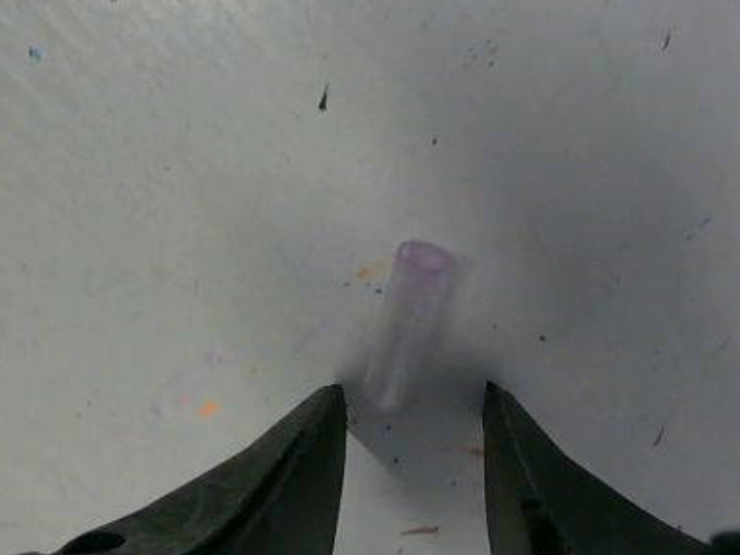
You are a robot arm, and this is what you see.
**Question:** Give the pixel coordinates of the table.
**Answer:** [41, 87]

